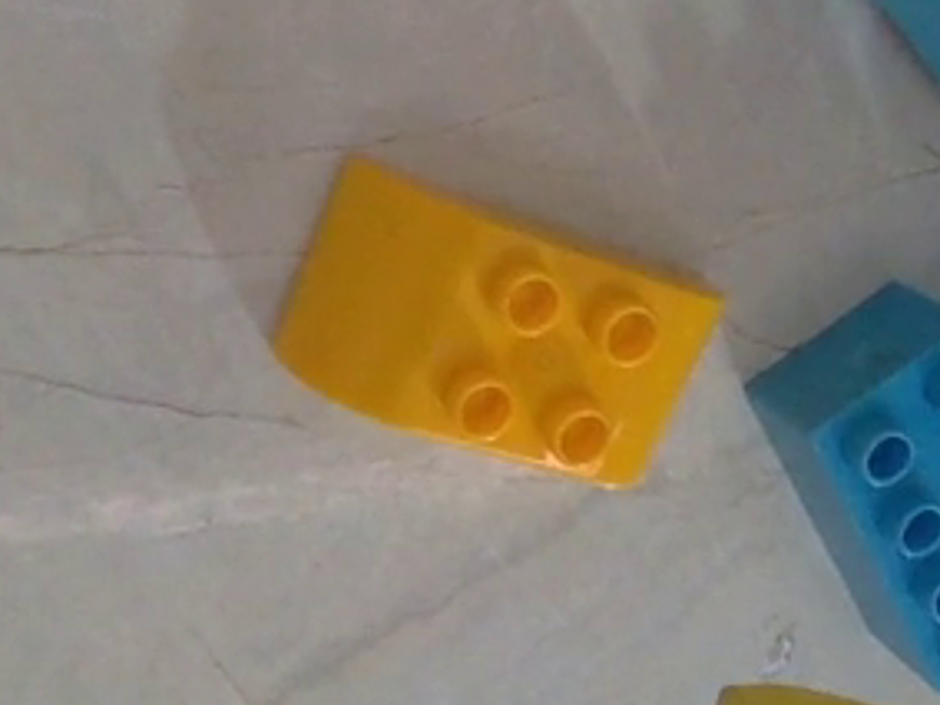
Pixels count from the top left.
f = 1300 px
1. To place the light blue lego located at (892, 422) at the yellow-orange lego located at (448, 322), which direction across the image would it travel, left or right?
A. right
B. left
B
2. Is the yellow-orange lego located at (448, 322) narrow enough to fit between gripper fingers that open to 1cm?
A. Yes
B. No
B
